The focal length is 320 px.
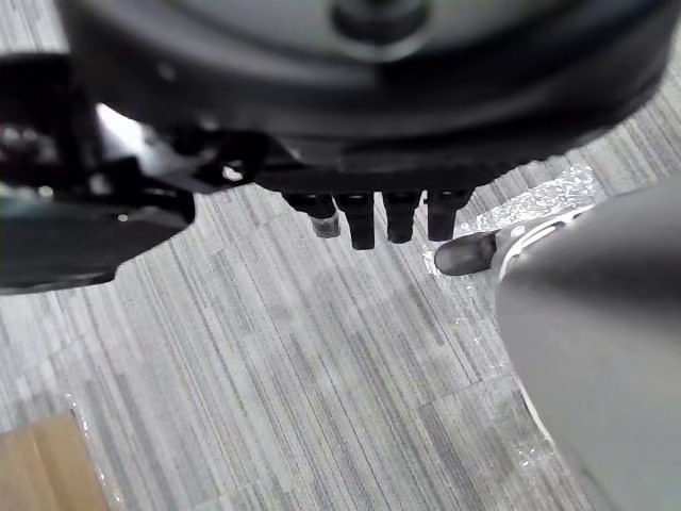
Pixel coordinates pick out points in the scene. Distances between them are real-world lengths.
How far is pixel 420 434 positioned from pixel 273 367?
13.11 inches

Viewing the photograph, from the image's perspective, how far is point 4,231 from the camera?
66 millimetres

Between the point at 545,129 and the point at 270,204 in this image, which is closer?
the point at 545,129

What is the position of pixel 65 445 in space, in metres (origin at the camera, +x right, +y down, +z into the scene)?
(-0.736, 0.482, 0.821)

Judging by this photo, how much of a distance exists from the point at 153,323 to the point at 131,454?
35.1 centimetres

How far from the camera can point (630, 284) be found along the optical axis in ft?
0.540

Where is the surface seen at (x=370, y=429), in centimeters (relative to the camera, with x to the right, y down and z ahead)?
(4.9, 34.7, 66.1)

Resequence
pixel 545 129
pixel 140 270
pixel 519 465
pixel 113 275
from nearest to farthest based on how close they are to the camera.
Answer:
pixel 545 129
pixel 113 275
pixel 519 465
pixel 140 270

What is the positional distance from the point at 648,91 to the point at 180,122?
0.269 ft

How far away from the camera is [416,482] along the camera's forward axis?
64.4 cm

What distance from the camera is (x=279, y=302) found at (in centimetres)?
69.4

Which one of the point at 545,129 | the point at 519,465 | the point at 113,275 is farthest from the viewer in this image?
the point at 519,465

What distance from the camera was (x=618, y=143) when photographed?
1.886 ft

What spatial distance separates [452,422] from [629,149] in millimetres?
598

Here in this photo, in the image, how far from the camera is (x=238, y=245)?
70.8 centimetres

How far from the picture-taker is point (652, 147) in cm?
56.4

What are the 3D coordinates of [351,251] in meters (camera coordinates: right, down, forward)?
(0.009, -0.018, 0.648)

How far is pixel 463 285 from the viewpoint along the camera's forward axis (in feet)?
1.972

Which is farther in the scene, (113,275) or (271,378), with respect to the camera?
(271,378)

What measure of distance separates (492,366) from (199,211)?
69.1cm

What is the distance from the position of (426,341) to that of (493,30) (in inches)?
24.56

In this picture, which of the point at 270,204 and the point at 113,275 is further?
the point at 270,204

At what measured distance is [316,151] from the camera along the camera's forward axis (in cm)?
6.3
